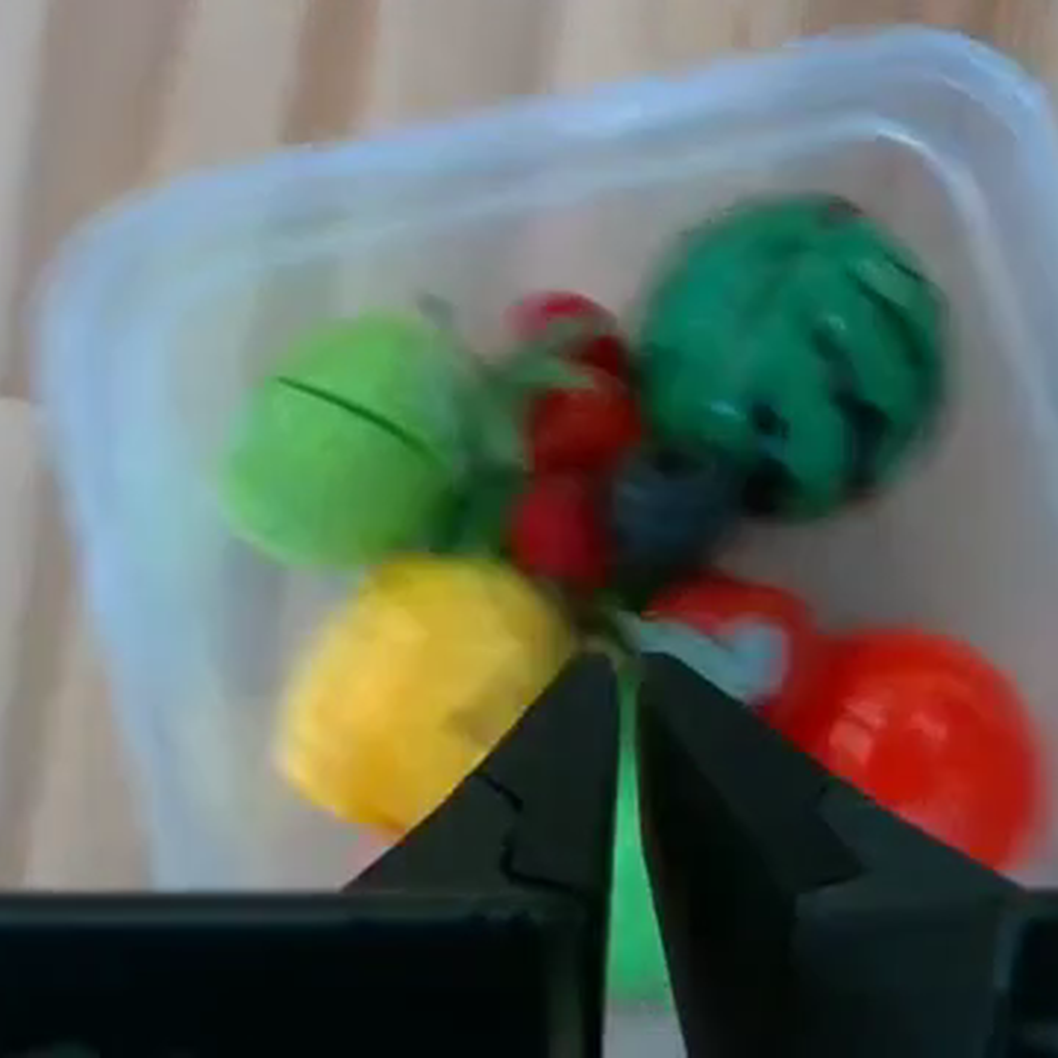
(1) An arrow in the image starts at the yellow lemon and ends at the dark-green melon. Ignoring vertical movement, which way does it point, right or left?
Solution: right
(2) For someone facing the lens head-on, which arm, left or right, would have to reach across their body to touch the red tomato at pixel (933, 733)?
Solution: right
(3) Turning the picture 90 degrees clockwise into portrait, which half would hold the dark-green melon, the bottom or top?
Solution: bottom
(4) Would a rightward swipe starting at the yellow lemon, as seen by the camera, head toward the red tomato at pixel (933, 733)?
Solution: yes
